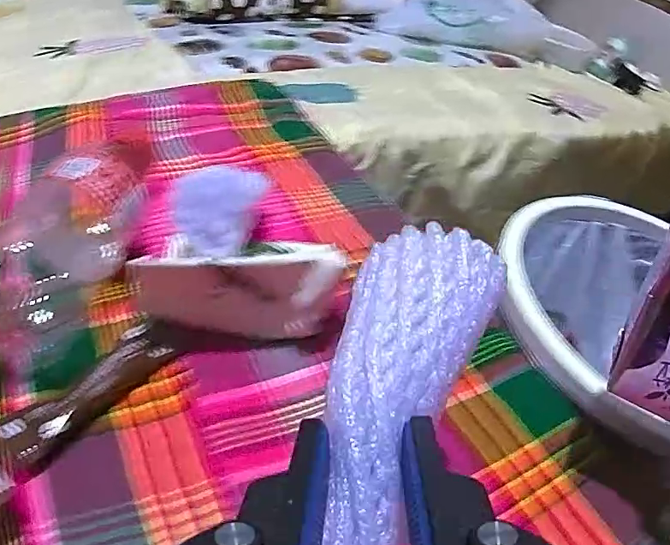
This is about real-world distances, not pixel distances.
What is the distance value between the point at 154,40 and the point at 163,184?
65.1 cm

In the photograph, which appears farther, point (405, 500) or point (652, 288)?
point (652, 288)

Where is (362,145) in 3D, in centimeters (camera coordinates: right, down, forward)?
(3.1, -14.8, 60.6)

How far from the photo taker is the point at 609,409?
0.226 metres

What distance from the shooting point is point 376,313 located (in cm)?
13.1

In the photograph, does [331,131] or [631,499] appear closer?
[631,499]

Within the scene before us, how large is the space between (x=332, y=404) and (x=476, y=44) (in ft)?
3.567

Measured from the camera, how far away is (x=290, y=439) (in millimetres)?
200

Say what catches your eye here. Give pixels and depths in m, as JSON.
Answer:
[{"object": "pink-and-green plaid cloth", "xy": [217, 479], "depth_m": 0.181}]

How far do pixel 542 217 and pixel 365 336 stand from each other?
0.274 meters

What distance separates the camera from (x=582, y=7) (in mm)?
1207

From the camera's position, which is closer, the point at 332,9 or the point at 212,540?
the point at 212,540

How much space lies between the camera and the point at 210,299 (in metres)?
0.217

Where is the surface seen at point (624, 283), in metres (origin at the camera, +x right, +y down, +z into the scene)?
(0.248, 0.007, 0.406)

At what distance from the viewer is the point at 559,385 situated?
245mm

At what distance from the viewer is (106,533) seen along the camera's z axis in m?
0.156

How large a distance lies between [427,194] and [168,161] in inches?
15.73

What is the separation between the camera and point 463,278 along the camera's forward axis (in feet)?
0.459
